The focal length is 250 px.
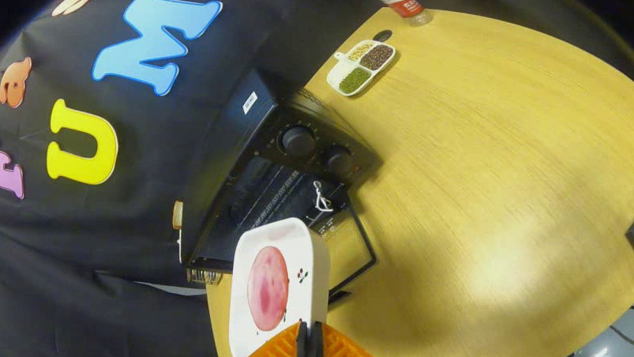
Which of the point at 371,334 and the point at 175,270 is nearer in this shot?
the point at 371,334

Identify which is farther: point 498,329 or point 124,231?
point 124,231

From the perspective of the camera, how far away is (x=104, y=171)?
606 millimetres

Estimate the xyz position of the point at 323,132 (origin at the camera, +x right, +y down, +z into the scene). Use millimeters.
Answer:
(7, -62, 292)

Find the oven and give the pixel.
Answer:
(280, 186)

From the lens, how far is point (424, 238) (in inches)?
10.75

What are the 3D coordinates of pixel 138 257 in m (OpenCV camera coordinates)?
(-0.753, 0.336, 0.819)

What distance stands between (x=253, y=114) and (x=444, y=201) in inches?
10.15

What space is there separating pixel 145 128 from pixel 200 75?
0.769ft

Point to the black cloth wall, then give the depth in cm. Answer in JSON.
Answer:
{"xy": [137, 170], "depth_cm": 66.1}

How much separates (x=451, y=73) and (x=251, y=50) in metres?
0.511

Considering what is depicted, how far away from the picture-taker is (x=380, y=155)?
0.394 meters

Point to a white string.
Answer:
(320, 200)

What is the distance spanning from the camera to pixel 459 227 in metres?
0.243

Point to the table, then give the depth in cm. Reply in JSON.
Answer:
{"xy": [501, 186], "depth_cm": 22.1}

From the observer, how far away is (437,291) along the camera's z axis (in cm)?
22.7

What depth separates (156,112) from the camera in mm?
597

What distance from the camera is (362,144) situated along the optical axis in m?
0.323

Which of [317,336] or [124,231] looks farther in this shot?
[124,231]

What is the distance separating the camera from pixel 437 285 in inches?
9.05

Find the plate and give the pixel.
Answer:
(273, 289)

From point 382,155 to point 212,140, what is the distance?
293 mm
